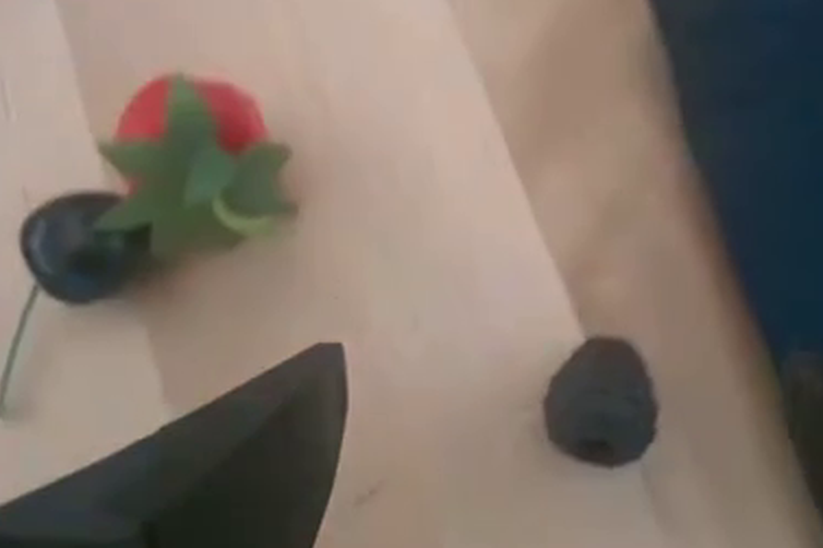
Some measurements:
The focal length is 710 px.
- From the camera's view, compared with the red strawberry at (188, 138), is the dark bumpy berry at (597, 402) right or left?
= right
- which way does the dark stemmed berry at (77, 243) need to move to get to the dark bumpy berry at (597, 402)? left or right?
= right
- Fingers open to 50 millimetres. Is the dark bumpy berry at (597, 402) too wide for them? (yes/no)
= No
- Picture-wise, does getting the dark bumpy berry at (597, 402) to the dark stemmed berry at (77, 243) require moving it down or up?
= up
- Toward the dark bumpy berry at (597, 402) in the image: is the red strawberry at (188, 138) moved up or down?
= down
